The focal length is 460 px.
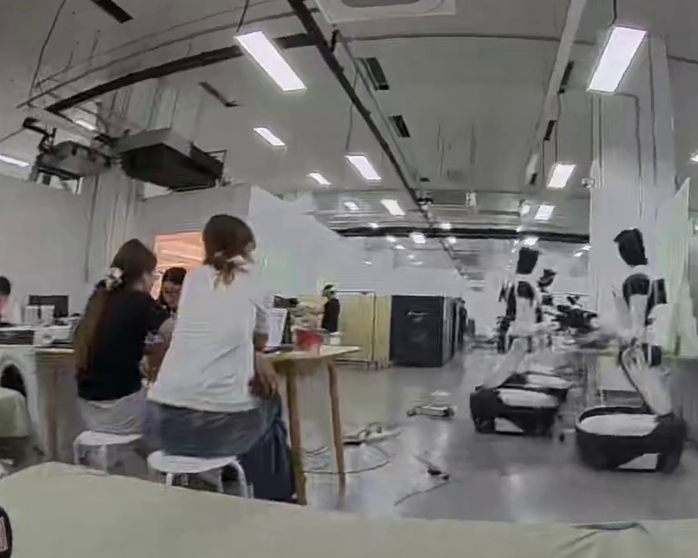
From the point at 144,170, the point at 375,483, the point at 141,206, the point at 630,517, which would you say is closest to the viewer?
the point at 630,517

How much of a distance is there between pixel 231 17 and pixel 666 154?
223.78 inches

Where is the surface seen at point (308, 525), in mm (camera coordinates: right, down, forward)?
(-103, 472, 819)

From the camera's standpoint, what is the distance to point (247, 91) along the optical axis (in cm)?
733.9

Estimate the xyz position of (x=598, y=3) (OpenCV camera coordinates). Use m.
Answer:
(2.625, -3.498, 4.381)

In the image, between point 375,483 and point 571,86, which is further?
point 571,86

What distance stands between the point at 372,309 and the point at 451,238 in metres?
1.876

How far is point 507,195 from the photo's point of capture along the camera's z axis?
808.6 centimetres

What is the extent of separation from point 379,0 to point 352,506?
3319 millimetres

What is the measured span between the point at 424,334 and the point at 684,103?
5640 mm

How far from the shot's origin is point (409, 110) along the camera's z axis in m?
7.787

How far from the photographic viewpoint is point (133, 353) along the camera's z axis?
169.2cm

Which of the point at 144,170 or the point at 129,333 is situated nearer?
the point at 129,333

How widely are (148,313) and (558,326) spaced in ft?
9.151

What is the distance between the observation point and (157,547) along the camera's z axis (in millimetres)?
710

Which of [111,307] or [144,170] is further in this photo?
[144,170]

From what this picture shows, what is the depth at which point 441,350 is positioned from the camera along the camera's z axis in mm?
7528

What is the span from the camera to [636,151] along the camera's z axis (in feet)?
16.335

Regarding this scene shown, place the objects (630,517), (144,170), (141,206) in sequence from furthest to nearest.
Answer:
(141,206), (144,170), (630,517)

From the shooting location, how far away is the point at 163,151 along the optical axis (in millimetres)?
6398

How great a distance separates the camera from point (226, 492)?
4.458 feet

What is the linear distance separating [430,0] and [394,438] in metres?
3.255

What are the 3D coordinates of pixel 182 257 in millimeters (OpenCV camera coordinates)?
(-2727, -419, 7364)
